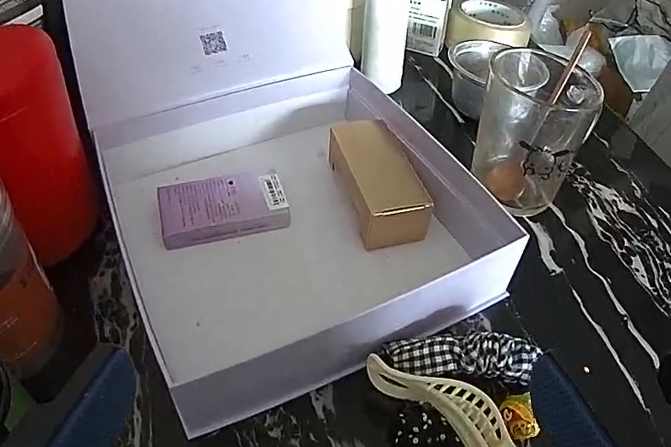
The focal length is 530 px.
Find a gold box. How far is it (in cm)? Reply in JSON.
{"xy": [394, 208], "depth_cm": 33.7}
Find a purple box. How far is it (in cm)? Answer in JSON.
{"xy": [218, 208], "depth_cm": 36.2}
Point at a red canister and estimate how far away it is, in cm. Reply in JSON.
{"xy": [4, 77], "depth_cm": 25.3}
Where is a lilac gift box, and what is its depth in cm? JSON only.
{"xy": [208, 57], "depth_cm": 39.7}
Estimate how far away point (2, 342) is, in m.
0.245
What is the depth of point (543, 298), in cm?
33.7
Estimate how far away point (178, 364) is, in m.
0.289
